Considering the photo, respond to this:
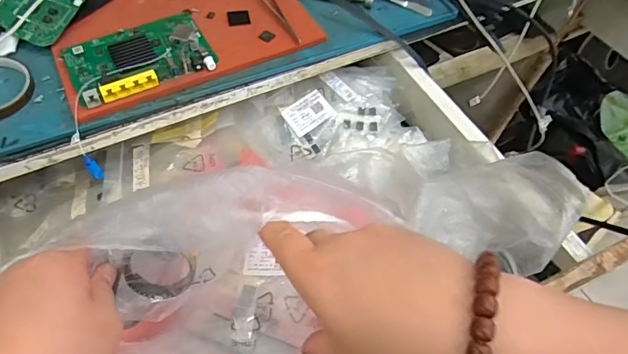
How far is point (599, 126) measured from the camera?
1244 mm

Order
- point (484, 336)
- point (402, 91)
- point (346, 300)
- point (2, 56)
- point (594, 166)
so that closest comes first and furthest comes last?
point (484, 336), point (346, 300), point (2, 56), point (402, 91), point (594, 166)

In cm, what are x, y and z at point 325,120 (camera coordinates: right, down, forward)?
(1.2, -6.4, 52.5)

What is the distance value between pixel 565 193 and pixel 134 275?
1.071 feet

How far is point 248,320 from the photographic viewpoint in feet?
1.221

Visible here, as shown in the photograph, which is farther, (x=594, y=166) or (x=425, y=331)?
(x=594, y=166)

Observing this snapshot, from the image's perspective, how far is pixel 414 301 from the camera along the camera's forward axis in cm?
24.3

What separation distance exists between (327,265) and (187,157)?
10.83 inches

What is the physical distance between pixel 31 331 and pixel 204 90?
0.993 ft

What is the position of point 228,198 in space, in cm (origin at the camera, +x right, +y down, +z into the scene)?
(-5.4, 1.3, 28.2)

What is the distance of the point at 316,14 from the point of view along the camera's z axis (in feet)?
1.788

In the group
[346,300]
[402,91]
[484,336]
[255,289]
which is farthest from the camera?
[402,91]

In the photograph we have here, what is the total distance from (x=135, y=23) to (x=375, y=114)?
0.296 meters

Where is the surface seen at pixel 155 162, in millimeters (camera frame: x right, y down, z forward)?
(-174, -16, 483)

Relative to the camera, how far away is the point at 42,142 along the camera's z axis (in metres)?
0.418

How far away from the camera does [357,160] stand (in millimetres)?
479

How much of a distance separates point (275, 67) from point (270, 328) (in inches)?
10.82

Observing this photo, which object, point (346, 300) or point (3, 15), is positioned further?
point (3, 15)

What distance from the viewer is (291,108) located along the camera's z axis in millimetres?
536

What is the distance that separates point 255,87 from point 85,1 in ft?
0.727

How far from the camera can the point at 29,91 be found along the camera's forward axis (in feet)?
1.466

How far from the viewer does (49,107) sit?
1.429 feet

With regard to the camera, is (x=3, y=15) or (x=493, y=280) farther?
(x=3, y=15)
